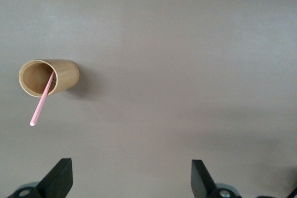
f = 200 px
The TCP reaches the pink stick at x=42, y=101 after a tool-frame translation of 194 millimeters to the left, 10 millimeters up and 240 millimeters forward.
